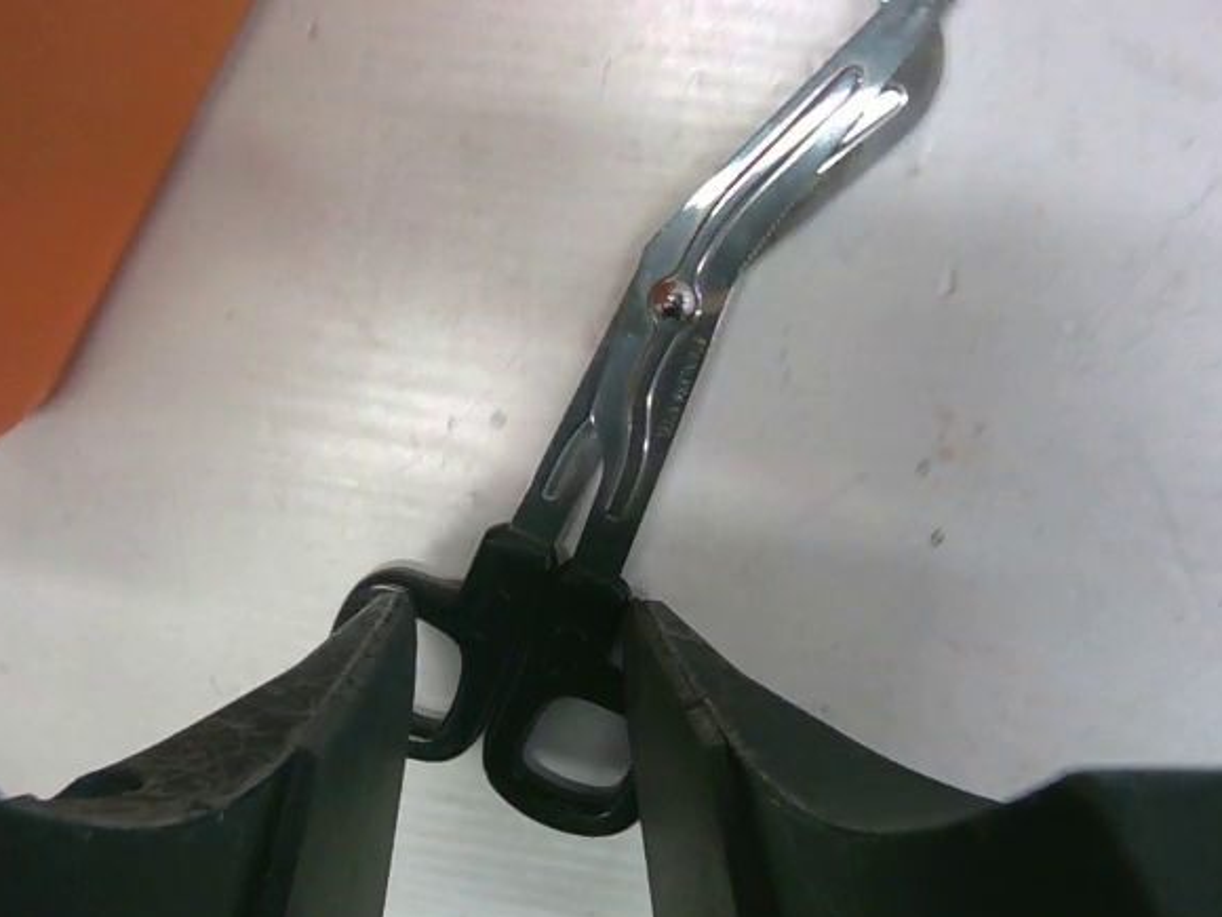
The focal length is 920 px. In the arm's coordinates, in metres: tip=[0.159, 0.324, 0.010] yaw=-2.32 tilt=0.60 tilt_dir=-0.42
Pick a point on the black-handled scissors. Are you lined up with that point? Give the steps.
Black-handled scissors: pixel (527, 612)
Spot straight below the gripper: (519, 613)
Error right in the image ≈ 0.001 m
Error up in the image ≈ 0.001 m
Image right, in the arm's axes = (cos(yaw), sin(yaw)) = (cos(-2.32), sin(-2.32)) = (-0.681, -0.732)
Image up, in the arm's axes = (-sin(yaw), cos(yaw)) = (0.732, -0.681)
Move = error right * image right + error up * image up = 0.001 * (-0.681, -0.732) + 0.001 * (0.732, -0.681) = (0.000, -0.001) m
New position = tip + move = (0.159, 0.324) + (0.000, -0.001) = (0.159, 0.323) m
Length of the move = sqrt(0.000^2 + (-0.001)^2) = 0.001 m
Lined up (within 0.02 m)? 0.001 < 0.02, so yes
